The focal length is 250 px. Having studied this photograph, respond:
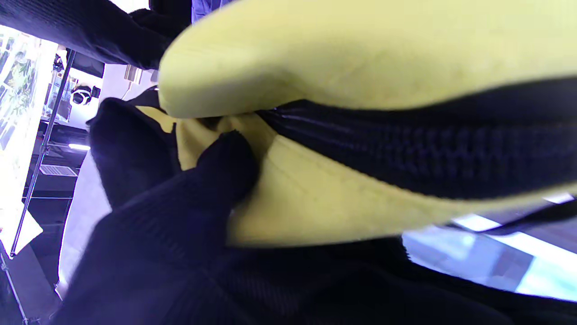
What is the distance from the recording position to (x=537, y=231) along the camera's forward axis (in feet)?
1.18

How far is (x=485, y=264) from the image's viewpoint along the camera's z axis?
375 millimetres

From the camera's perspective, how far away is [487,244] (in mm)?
378

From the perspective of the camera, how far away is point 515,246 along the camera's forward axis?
36.4 cm

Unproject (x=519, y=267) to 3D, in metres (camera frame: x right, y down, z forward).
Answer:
(0.357, 0.148, 0.359)

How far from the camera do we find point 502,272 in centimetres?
36.5

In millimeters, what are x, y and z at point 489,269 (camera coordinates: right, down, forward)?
(324, 155, 372)

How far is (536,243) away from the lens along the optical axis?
356mm

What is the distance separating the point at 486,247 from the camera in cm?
37.9

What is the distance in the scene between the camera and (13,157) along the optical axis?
101.9 cm

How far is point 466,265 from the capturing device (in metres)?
0.39

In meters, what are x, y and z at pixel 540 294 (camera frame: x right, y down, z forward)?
(0.378, 0.181, 0.345)
